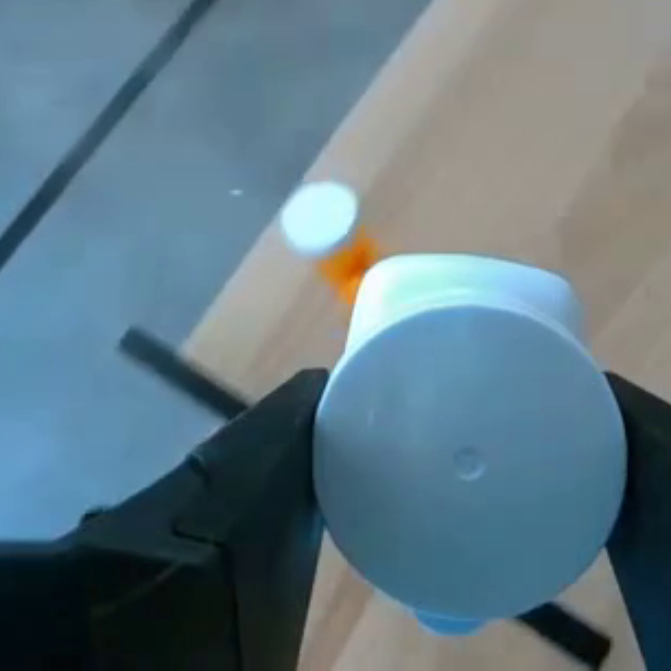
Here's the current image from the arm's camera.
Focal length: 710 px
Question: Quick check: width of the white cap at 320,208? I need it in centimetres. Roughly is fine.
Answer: About 3 cm, judging by the image.

